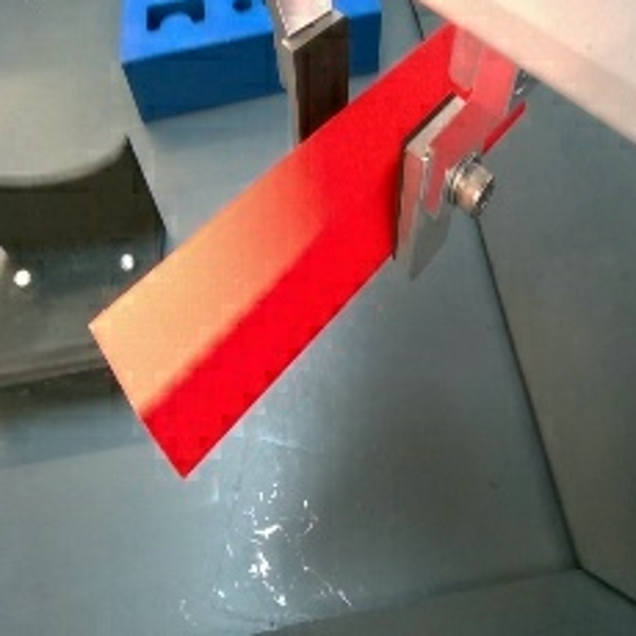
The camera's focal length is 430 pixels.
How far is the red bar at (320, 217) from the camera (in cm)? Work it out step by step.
Real size ~ 11.5 cm
Opposite edges: (132, 406), (449, 89)
Size in pixels = sqrt((449 - 132)**2 + (406 - 89)**2) = 448 px
Distance = focal length * real size / size in pixels = 430 * 11.5 / 448 = 11.0 cm
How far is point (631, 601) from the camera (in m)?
0.219
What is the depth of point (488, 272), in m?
0.330
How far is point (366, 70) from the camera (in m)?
0.422
